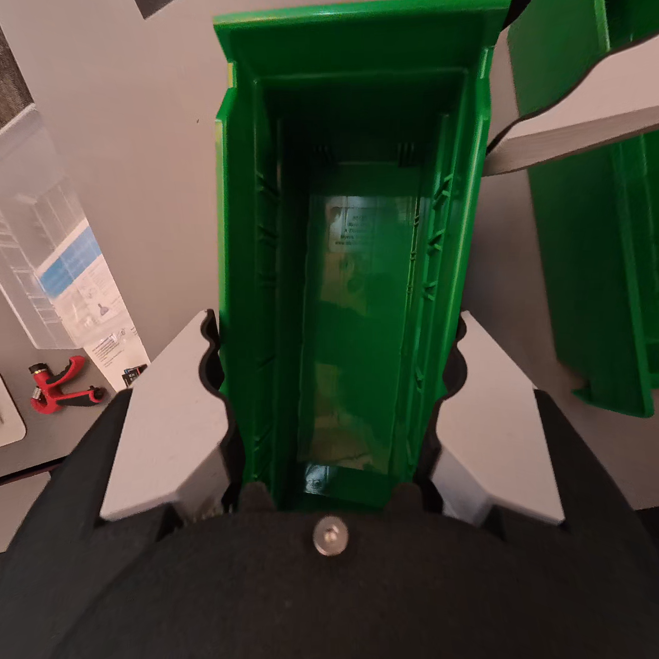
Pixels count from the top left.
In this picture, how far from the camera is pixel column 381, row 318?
0.203 m

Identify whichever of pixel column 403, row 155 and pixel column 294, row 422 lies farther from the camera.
pixel column 294, row 422

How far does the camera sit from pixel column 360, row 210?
0.196 m

